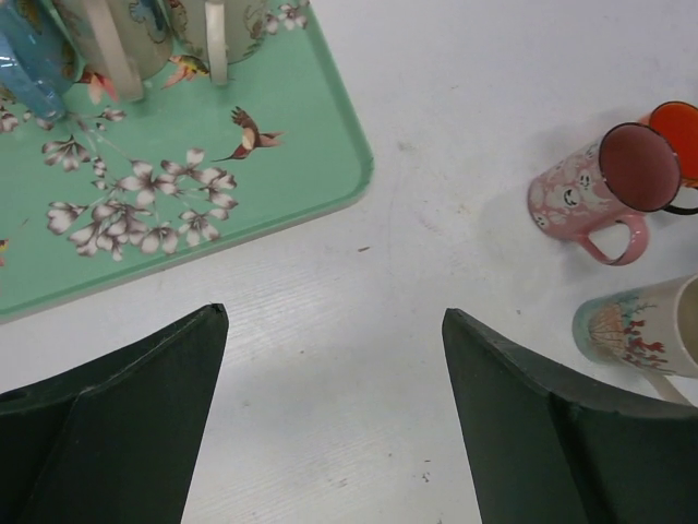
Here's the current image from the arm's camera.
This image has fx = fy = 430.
Question: If someone at the camera is told to take the leftmost of the two, which do they pick, the blue mug located at (x=37, y=57) or the beige mug located at (x=221, y=32)?
Answer: The blue mug

Question: If this image were displayed normally, would the blue mug located at (x=37, y=57) show up on the right or left half?
Answer: Left

Question: Suppose the beige mug located at (x=221, y=32) gets bumped leftward in the photo. Does that move it toward the centre?
Answer: No

